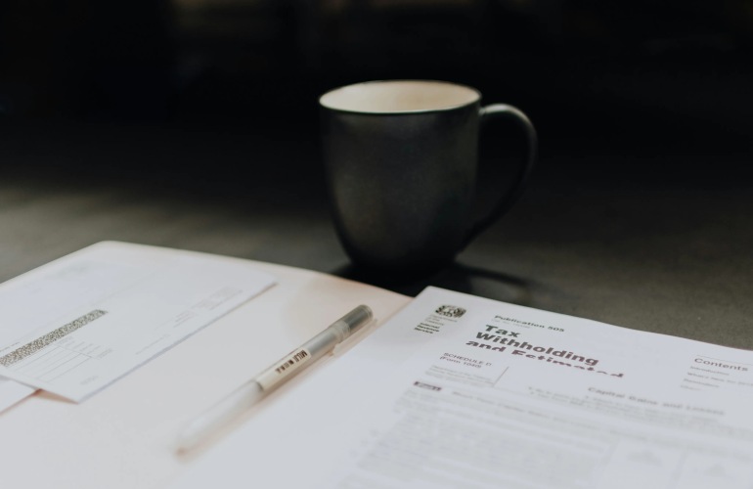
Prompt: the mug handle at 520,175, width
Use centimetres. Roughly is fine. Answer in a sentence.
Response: The physical width of the mug handle at 520,175 comes out to 4 centimetres.

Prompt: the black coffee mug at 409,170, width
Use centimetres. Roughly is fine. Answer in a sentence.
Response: The physical width of the black coffee mug at 409,170 comes out to 10 centimetres.

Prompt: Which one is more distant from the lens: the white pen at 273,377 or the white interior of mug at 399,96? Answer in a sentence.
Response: Measured from the camera, the farther of the white pen at 273,377 and the white interior of mug at 399,96 is the white interior of mug.

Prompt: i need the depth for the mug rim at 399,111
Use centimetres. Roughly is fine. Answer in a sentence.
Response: Along the camera's viewing axis, the mug rim at 399,111 is 59 centimetres out.

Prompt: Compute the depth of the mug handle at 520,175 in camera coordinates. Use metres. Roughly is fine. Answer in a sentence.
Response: The z-distance from the camera to the mug handle at 520,175 is 0.64 metres.

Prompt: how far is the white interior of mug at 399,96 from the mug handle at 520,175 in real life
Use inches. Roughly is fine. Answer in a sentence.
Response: distance from the mug handle at 520,175 to the white interior of mug at 399,96 is roughly 3 inches

